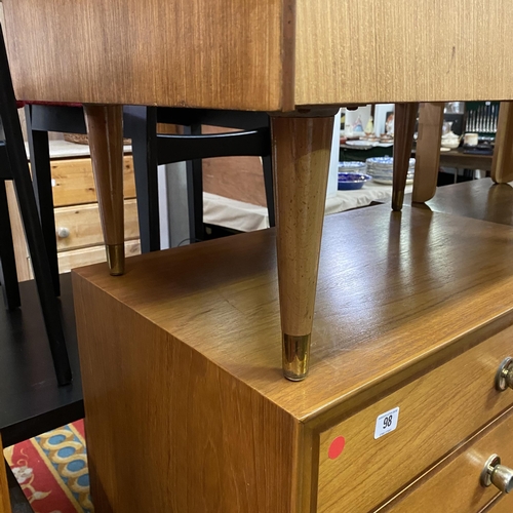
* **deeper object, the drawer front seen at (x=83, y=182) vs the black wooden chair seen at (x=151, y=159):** The drawer front.
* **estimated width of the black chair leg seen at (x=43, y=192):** 3 centimetres.
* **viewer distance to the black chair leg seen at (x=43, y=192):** 150 centimetres.
